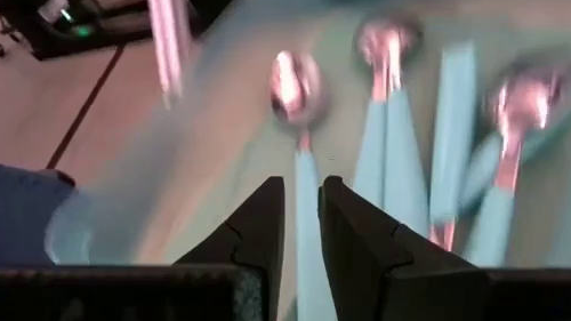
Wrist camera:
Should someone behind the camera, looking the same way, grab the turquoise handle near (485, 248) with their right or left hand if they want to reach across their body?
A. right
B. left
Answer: B.
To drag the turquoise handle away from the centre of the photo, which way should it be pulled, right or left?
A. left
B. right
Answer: B.
